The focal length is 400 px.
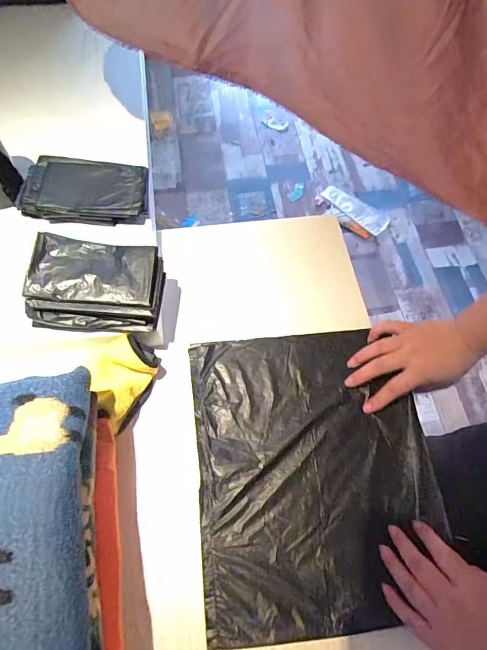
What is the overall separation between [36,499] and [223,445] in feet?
0.754

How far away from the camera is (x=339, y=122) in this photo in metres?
0.650

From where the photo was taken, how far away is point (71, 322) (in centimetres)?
47.9

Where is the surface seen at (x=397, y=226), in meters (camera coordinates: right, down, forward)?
(0.606, -0.388, 1.579)

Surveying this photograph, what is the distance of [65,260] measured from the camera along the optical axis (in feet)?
1.576

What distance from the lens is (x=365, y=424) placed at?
51.6cm

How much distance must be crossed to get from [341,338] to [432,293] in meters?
1.049

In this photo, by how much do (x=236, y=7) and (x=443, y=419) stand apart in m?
1.154

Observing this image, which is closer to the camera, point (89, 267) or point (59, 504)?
point (59, 504)

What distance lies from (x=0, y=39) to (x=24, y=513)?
0.869m

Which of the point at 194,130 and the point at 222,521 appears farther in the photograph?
the point at 194,130

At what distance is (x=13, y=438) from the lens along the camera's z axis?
33.1 cm

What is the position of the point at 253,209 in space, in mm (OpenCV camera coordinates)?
(37, -430, 1496)

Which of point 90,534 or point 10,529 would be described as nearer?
point 10,529

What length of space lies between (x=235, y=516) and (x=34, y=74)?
924mm

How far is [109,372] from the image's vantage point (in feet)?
1.604

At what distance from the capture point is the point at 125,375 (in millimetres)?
496

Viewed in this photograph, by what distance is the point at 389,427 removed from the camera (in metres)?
0.514

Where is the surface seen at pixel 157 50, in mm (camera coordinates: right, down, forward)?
(-110, -350, 512)

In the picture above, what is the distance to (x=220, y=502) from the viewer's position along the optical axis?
46.4 centimetres

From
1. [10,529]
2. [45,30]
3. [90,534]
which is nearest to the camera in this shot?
[10,529]

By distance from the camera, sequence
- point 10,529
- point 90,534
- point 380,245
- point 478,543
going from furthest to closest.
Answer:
point 380,245 > point 478,543 > point 90,534 > point 10,529

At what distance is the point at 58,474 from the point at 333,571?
31.4cm
